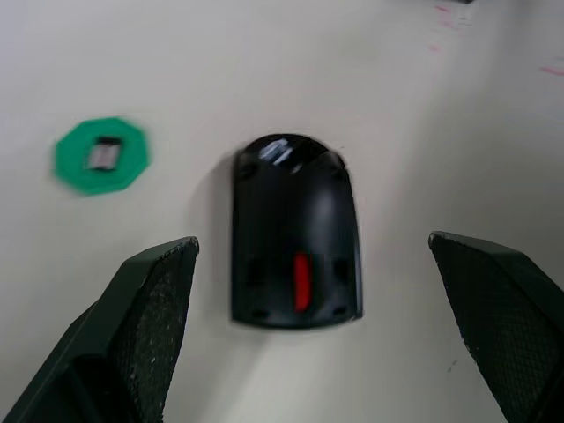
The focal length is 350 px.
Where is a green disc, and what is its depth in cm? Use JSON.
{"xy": [102, 154], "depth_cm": 17.6}
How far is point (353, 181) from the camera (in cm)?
19.3
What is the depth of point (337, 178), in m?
0.167
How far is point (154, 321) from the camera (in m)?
0.070
